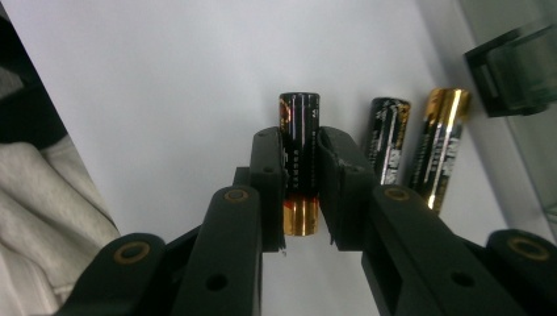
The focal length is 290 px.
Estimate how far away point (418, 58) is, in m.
0.112
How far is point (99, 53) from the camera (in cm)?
11.6
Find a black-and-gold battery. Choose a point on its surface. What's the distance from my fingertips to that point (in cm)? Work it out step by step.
Where the fingertips would meet: pixel (300, 174), depth ≈ 11.2 cm
Black-and-gold battery: pixel (298, 103), depth ≈ 9.1 cm
Forward = object depth - fingertip depth = 9.1 - 11.2 = -2.1 cm
Right of the fingertips ≈ -0.2 cm
Down from the fingertips ≈ -2.4 cm
Total distance = √(forward² + right² + down²) = √((-2.1)² + (-0.2)² + (-2.4)²) = 3.2 cm
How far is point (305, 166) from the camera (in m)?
0.095
